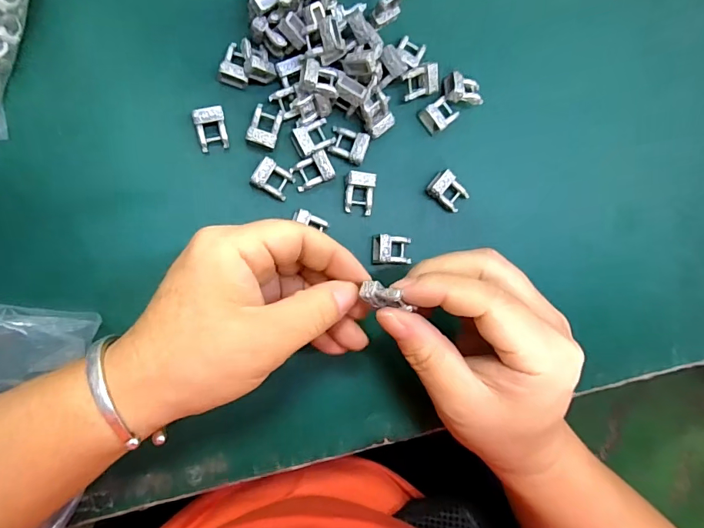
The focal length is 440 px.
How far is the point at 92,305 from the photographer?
22.0cm

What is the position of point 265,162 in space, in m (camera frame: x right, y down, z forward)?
(-0.048, -0.056, 0.243)

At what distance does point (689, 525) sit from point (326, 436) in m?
1.39

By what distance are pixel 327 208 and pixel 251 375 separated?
0.12 metres

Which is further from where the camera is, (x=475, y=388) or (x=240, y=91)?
(x=240, y=91)

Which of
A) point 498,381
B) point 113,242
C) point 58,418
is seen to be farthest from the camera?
point 113,242

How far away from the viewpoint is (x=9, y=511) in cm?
16.7

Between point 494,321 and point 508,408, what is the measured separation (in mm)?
41

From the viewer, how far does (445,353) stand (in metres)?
0.20

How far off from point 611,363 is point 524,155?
5.80 inches

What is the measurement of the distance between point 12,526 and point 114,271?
11.9 centimetres

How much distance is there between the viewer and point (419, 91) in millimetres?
268

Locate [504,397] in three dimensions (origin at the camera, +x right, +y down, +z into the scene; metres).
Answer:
(0.065, 0.058, 0.198)

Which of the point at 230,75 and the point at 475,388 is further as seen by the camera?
the point at 230,75

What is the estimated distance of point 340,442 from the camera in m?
0.26

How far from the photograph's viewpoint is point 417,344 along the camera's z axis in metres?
0.20

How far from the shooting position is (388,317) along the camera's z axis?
200 mm

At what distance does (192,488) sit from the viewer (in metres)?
0.24

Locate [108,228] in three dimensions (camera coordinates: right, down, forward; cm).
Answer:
(-13.0, -1.9, 22.8)

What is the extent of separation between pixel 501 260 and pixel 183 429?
0.19m

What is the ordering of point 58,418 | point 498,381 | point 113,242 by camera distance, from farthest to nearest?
point 113,242 > point 498,381 > point 58,418

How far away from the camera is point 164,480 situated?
23.8 cm

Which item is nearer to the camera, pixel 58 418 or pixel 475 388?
pixel 58 418
